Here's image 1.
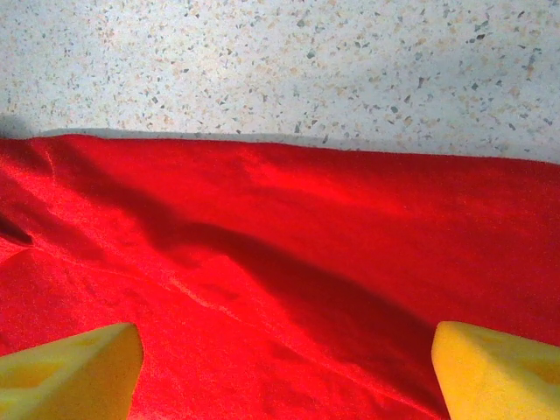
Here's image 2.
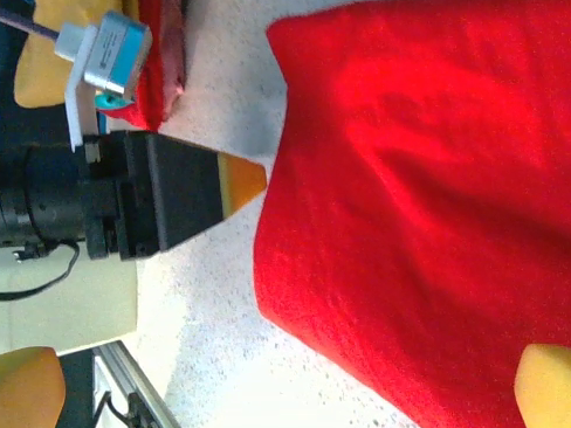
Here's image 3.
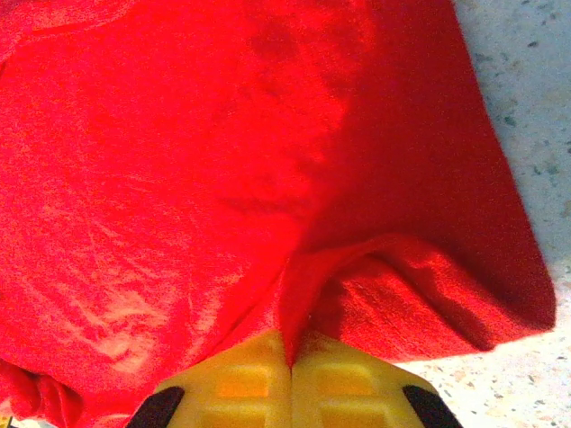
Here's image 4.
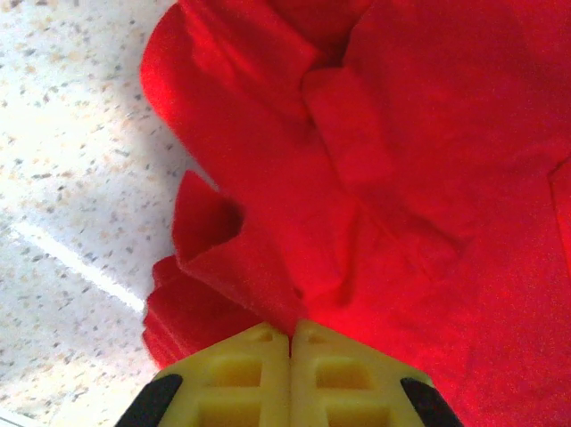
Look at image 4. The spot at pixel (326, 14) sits 16.6 centimetres from the camera.
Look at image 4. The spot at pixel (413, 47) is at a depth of 18.4 centimetres.
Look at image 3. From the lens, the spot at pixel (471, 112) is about 7.5 centimetres away.
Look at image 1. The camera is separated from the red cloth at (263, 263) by 17.2 centimetres.
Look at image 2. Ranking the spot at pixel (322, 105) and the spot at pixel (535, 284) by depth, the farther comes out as the spot at pixel (322, 105).
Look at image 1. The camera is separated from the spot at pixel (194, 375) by 20.7 centimetres.
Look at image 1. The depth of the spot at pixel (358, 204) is 15.6 centimetres.
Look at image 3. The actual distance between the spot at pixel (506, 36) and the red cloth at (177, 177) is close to 10.4 centimetres.
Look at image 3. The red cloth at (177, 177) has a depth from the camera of 12.8 centimetres.
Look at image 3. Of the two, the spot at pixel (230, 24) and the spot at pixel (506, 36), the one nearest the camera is the spot at pixel (506, 36).
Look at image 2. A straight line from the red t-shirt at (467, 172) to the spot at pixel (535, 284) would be 5.3 centimetres long.
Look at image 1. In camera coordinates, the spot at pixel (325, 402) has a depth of 17.4 centimetres.
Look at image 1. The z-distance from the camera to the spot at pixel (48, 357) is 7.2 centimetres.
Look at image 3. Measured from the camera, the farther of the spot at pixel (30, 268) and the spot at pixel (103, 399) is the spot at pixel (103, 399).
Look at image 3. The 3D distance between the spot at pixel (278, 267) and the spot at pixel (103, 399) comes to 24.1 centimetres.
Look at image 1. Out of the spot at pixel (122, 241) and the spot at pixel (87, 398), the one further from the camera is the spot at pixel (122, 241).
